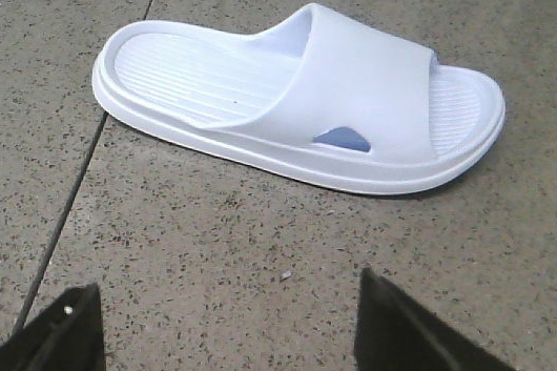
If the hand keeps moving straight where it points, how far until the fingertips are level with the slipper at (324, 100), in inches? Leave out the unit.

6.8

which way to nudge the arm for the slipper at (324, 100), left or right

right

